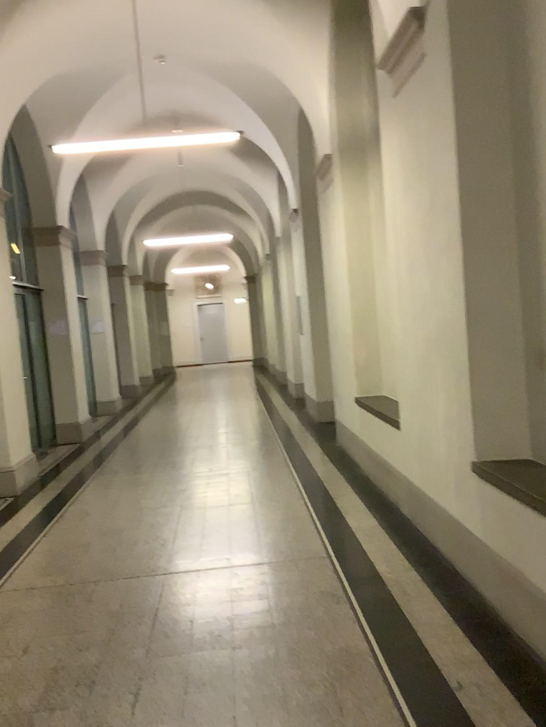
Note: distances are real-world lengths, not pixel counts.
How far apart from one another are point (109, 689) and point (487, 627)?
170 centimetres

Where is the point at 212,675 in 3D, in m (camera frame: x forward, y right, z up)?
(3.31, -0.25, -1.32)

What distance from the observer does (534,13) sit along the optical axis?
3.38 meters

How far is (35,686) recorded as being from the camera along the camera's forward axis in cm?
334

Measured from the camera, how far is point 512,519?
3.46m

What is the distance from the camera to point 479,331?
3872 millimetres

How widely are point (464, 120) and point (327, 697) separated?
2.67 m

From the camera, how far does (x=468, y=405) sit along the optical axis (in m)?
3.94

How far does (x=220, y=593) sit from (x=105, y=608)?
2.02 feet

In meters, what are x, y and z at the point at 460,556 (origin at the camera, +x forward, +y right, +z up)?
(4.33, 1.04, -1.07)

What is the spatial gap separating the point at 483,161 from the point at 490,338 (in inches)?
33.5

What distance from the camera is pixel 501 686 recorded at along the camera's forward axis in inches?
118

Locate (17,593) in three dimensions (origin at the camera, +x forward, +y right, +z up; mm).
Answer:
(4579, -1493, -1345)

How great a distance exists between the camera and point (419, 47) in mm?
4230

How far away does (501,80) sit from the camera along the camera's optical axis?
372cm

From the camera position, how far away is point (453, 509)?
4.36 m
